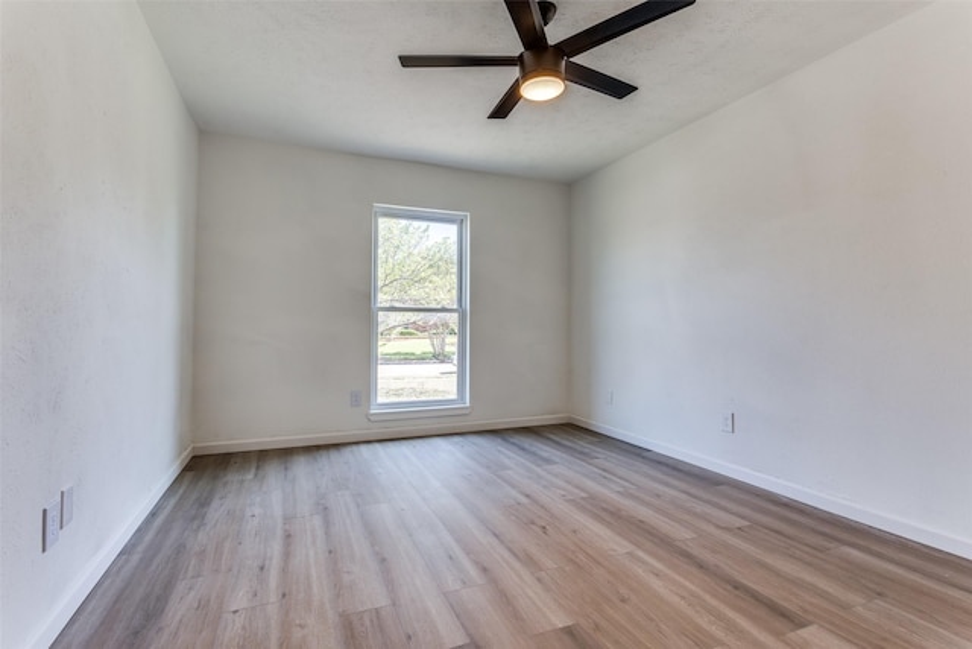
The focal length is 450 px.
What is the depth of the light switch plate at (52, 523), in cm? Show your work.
Edges: (58, 499), (43, 553)
Actual size ≈ 17.2 cm
Size in the image = √((58 − 43)² + (553 − 499)²) = 56 px
Depth = focal length × actual size ÷ size in the image = 450 × 17.2 ÷ 56 = 138.2 cm
